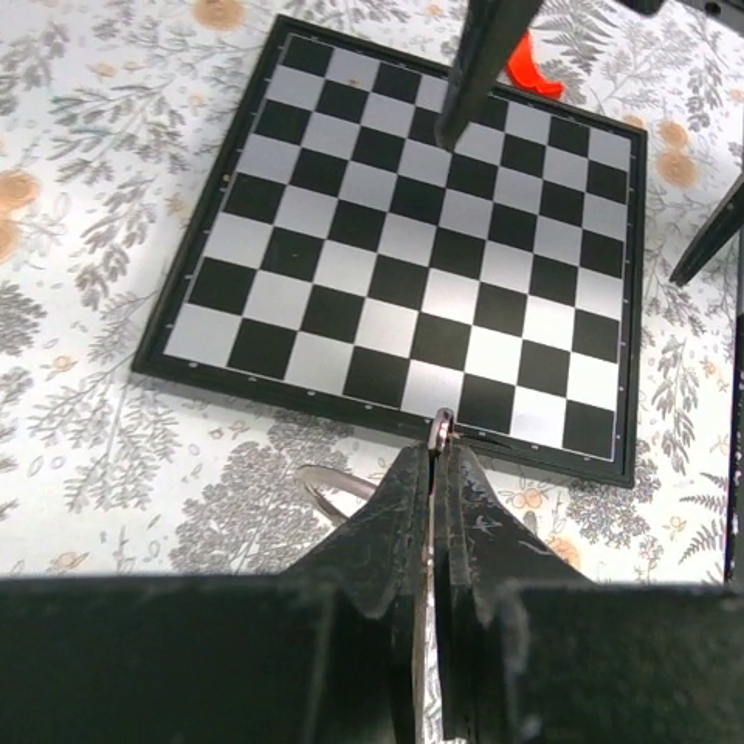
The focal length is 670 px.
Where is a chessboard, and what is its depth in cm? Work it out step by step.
Location: (405, 279)
Edge pixels: (203, 193), (639, 296)
Size in the image = sqrt((639 - 203)^2 + (296 - 193)^2) = 448 px
Physical size ≈ 31.3 cm
Distance = focal length * physical size / size in the image = 670 * 31.3 / 448 = 46.8 cm
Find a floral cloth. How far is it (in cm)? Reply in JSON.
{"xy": [11, 124], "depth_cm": 44.9}
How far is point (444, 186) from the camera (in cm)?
48.8
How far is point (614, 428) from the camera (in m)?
0.443
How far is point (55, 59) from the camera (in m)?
0.477
